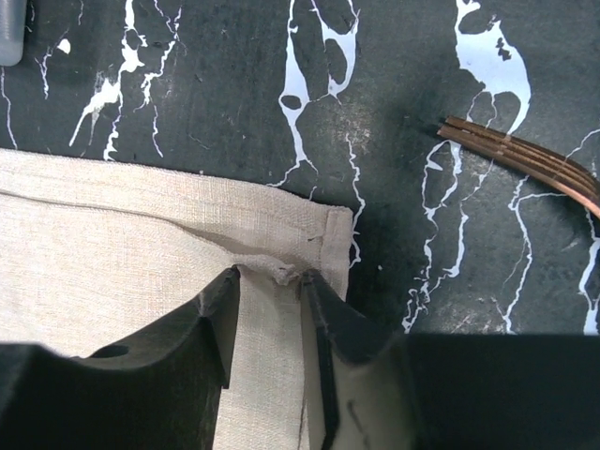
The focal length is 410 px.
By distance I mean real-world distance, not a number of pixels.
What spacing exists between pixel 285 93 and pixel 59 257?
127 millimetres

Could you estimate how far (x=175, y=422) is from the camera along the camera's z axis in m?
0.067

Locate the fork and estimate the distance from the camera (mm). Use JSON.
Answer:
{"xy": [547, 169], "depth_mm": 112}

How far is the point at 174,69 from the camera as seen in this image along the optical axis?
150 millimetres

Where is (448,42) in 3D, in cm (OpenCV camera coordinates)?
(4.6, -5.6, 12.6)

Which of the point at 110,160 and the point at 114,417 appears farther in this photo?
the point at 110,160

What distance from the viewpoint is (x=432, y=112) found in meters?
0.131

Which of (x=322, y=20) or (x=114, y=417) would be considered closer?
(x=114, y=417)

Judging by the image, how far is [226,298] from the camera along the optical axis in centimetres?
12.1

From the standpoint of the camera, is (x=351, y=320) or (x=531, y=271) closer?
(x=351, y=320)

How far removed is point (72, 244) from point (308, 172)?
4.44 inches

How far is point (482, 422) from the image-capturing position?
3.0 centimetres

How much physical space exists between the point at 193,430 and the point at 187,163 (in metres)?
0.103

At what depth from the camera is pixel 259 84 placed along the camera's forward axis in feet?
0.470

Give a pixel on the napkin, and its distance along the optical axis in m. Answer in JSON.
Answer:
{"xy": [77, 245], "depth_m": 0.177}

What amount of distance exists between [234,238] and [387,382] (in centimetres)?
12.0

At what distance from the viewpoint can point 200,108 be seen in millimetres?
150

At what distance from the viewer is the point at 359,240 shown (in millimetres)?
145

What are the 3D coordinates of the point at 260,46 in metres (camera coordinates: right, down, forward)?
(-0.014, -0.062, 0.140)
